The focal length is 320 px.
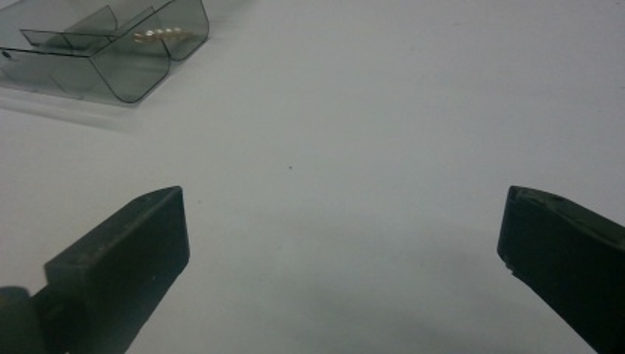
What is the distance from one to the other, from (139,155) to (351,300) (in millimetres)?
161

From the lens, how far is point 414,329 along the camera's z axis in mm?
117

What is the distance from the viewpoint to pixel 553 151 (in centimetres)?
16.2

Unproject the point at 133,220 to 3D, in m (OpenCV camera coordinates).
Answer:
(-0.038, 0.009, 0.067)

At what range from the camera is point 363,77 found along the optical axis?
0.744 ft

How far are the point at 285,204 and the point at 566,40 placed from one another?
23.0 cm

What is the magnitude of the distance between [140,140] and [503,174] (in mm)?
218

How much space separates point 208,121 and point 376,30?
160mm

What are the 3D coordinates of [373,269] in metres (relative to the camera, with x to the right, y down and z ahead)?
(0.026, 0.039, 0.135)

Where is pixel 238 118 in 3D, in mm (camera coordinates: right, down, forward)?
(-50, -39, 215)

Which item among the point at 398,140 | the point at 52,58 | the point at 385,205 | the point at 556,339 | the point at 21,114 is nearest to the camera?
the point at 556,339

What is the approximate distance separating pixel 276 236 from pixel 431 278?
2.75 inches

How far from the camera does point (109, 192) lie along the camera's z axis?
0.186m

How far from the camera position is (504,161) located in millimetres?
162

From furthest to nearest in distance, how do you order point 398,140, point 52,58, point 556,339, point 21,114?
point 21,114, point 52,58, point 398,140, point 556,339

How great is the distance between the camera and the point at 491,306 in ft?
0.390

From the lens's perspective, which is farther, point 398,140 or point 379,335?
point 398,140

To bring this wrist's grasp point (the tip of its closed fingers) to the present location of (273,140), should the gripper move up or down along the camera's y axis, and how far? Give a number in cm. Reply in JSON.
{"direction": "up", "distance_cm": 2.8}

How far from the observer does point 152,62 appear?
248mm

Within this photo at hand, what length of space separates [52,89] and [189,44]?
0.380ft

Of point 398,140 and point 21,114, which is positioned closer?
point 398,140

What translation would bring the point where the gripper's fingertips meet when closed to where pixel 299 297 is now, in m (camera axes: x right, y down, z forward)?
(-0.014, 0.043, 0.019)

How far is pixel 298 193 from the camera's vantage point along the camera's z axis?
16.6cm

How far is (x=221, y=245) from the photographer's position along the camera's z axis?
15.2cm

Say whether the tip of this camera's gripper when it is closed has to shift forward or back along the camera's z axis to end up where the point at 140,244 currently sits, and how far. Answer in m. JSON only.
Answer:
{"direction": "back", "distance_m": 0.045}

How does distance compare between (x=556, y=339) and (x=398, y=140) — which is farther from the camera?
(x=398, y=140)

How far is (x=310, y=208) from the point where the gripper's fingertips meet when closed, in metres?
0.049
